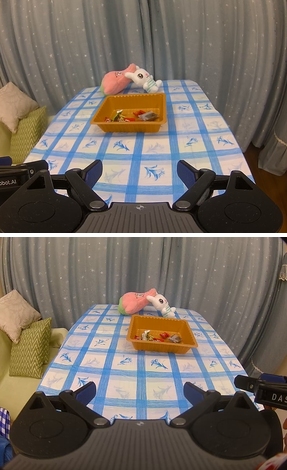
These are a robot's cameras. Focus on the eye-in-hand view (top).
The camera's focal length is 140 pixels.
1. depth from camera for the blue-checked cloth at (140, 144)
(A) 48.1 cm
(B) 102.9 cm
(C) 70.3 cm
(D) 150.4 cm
(A) 48.1 cm
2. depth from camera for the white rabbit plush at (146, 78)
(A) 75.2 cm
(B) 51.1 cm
(A) 75.2 cm
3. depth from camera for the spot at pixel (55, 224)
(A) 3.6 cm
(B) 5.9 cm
(A) 3.6 cm
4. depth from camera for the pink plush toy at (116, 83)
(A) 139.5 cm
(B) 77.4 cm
(B) 77.4 cm
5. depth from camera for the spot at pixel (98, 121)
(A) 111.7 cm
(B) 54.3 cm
(B) 54.3 cm
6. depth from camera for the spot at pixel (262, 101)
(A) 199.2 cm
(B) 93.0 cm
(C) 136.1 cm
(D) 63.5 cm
(B) 93.0 cm
